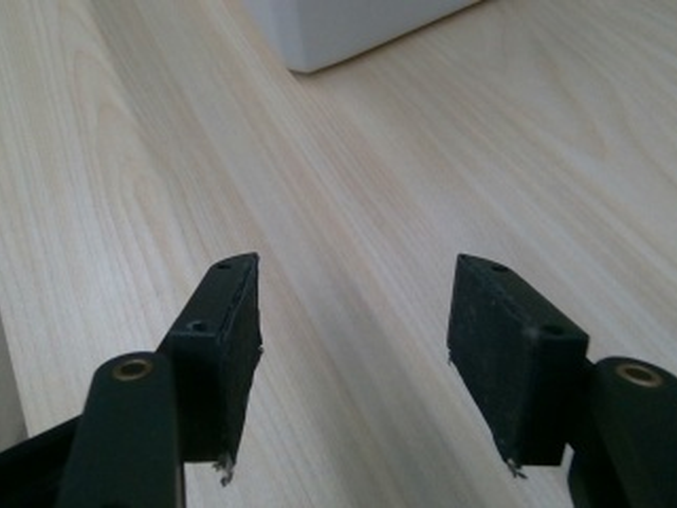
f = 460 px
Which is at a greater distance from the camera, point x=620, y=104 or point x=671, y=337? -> point x=620, y=104
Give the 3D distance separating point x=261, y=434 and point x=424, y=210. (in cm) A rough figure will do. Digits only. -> 10
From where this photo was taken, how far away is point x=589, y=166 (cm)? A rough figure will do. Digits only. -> 18
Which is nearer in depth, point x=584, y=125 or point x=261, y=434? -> point x=261, y=434
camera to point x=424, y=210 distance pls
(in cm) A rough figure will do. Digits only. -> 18
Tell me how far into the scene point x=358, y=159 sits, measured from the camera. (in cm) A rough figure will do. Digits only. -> 19
